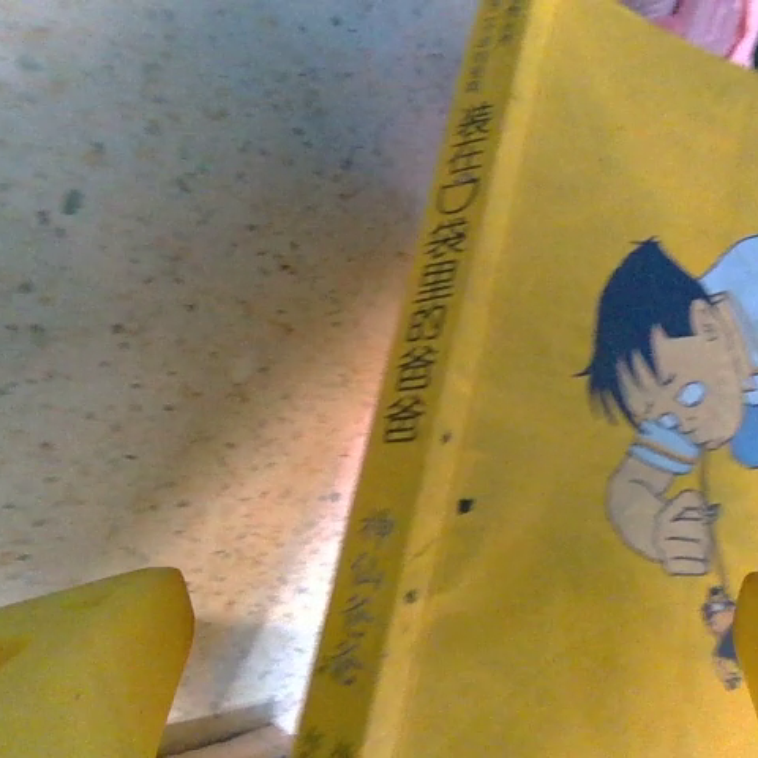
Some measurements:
> which way must the pink bag at (724, 27) travel sideways to end up centred in the photo?
Left
> hey, quick one: if someone slid the book at (667, 386) over to the pink bag at (724, 27), would it be getting closer to the camera or farther from it?
Farther
> Image question: is the pink bag at (724, 27) up or down from the book at (667, 386)?
Up
> On which side of the book at (667, 386) does the gripper appear in the picture, right or left?
Left
